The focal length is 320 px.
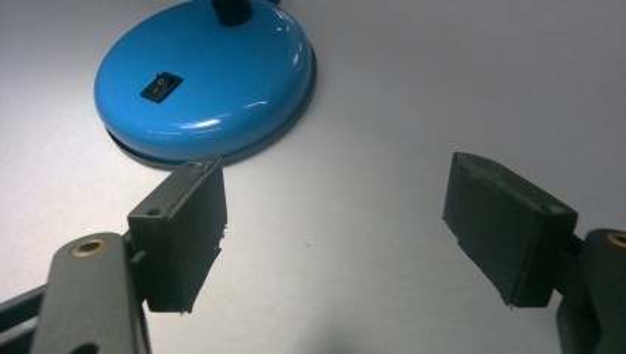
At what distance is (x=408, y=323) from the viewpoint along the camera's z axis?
13.1 cm

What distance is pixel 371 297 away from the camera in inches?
5.40

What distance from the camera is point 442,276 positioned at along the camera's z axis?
0.457ft

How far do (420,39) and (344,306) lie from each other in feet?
0.62

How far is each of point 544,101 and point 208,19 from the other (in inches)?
8.53

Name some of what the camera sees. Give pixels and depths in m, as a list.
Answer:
- black rocker switch (160, 87): 0.184 m

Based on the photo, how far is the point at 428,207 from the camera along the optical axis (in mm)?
157

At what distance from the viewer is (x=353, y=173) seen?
17.1cm

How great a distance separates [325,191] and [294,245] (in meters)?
0.03

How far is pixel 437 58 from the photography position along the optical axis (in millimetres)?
214

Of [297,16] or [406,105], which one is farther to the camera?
[297,16]

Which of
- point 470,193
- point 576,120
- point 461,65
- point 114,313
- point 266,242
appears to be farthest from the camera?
point 461,65

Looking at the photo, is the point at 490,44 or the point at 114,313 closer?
the point at 114,313

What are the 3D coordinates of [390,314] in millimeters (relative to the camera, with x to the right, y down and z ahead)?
(32, 57, 133)

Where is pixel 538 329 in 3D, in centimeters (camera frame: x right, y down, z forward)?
(8.9, 6.1, 12.6)

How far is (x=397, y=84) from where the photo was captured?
0.20 metres

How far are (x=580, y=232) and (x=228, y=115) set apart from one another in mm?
178

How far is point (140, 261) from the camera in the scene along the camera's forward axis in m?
0.07
